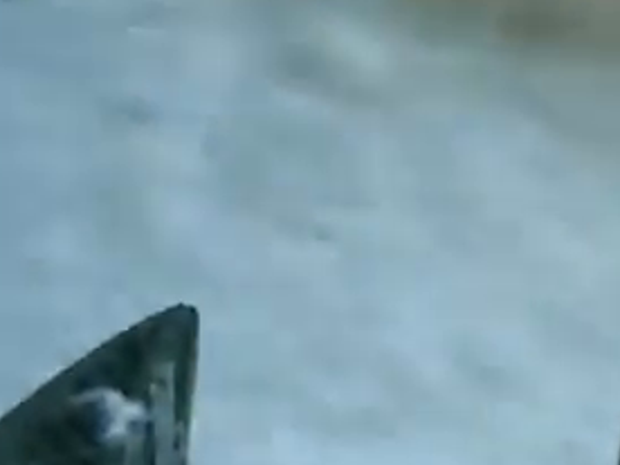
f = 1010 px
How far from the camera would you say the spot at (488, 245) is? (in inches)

9.4

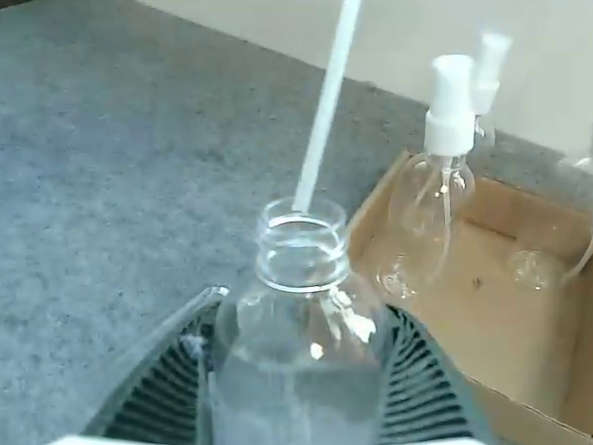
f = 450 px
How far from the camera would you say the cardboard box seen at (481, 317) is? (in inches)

10.7

